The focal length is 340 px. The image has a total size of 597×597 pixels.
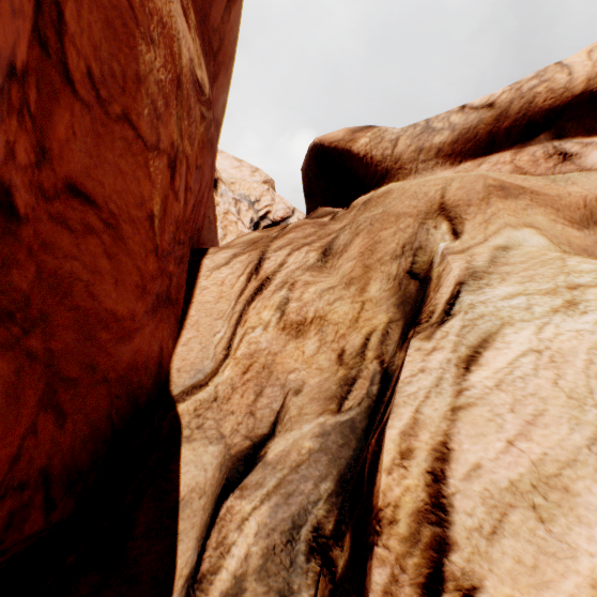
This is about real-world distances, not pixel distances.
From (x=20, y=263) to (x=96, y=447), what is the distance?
2.30 metres

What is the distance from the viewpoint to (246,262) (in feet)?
20.1

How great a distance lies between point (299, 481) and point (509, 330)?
102 inches

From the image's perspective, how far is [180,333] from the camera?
553 centimetres

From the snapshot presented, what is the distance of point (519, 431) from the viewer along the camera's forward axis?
2.13 metres

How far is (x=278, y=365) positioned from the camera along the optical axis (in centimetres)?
487

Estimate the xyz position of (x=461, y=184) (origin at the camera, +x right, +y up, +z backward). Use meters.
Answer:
(2.45, 1.71, -5.04)

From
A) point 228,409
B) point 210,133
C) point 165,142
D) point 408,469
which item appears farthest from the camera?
point 210,133

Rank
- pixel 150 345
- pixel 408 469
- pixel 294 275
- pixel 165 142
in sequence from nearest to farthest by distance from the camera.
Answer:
pixel 408 469
pixel 165 142
pixel 150 345
pixel 294 275

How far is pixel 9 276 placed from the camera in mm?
2418

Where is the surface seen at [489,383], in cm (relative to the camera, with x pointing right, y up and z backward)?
(139, -62, -248)

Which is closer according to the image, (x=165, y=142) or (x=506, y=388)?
(x=506, y=388)

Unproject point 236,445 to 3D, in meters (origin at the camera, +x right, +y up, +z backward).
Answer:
(-0.78, -1.86, -4.41)

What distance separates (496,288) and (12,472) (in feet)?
14.9

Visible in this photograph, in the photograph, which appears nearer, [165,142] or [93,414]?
[93,414]

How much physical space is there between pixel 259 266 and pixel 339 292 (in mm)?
1634

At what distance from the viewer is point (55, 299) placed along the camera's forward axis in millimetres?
2912

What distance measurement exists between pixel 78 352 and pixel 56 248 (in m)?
1.00

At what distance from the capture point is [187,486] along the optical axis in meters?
4.18

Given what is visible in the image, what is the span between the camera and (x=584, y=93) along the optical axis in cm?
577

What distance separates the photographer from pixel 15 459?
9.03ft

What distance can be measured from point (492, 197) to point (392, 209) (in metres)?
1.38

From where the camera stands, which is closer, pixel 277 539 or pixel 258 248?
pixel 277 539
